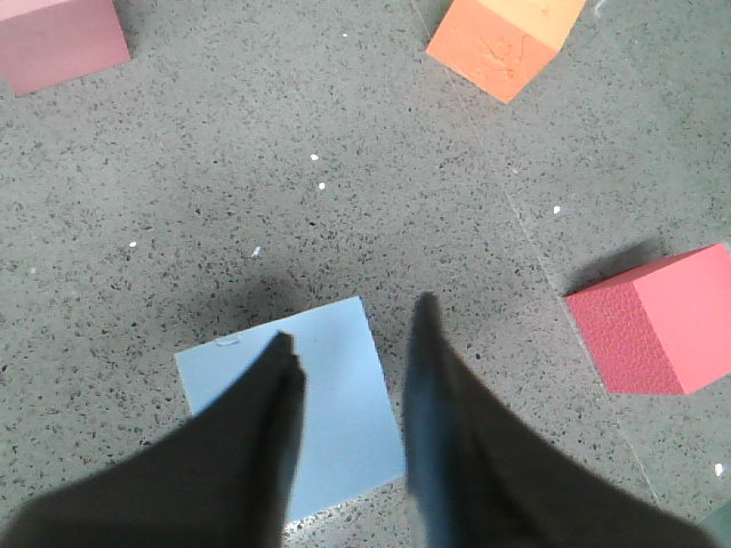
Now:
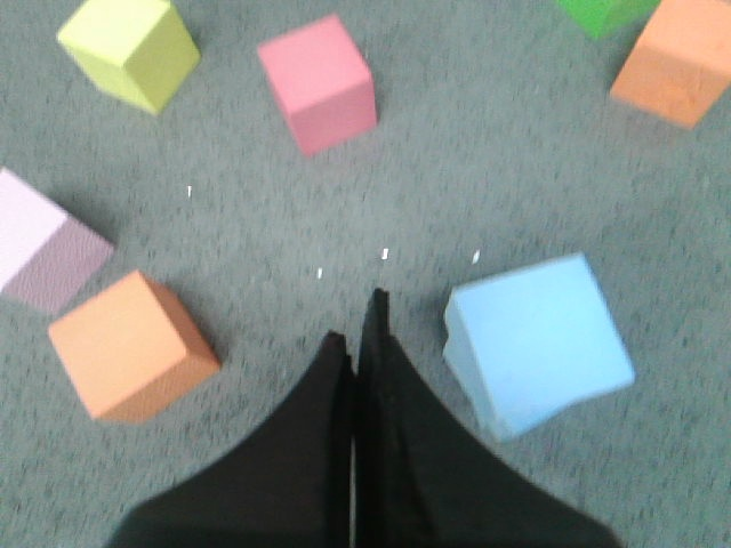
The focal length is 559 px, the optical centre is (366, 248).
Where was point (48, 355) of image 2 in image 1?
out of view
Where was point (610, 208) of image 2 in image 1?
[415, 195]
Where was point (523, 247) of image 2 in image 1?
[314, 239]
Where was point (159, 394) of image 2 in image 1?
out of view
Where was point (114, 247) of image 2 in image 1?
out of view
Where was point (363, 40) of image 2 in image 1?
out of view
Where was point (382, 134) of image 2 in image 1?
[136, 72]
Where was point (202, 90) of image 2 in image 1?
out of view
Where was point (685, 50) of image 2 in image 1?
[510, 16]
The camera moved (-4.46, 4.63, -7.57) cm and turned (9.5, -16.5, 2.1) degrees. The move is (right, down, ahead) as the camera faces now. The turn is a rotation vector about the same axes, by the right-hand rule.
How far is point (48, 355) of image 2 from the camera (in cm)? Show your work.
In image 1: out of view, so can't triangulate
Depth by eye ≈ 37.3 cm
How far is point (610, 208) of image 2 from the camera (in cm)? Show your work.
In image 1: (415, 195)
Lens distortion: small
Corrected for the turn = (415, 195) rotated by (-9.5, 16.5, -2.1) degrees = (586, 283)
Disparity in y = 283 − 208 = 75 px
Pixels from centre = 283 − 248 = 35 px
Depth = (focal length × move down − pixels from centre × move ahead) / disparity = (559 × 4.63 − 35 × (-7.57)) / 75 = (2588.17 − (-264.95)) / 75 = 2853.12 / 75 = 38.0 cm
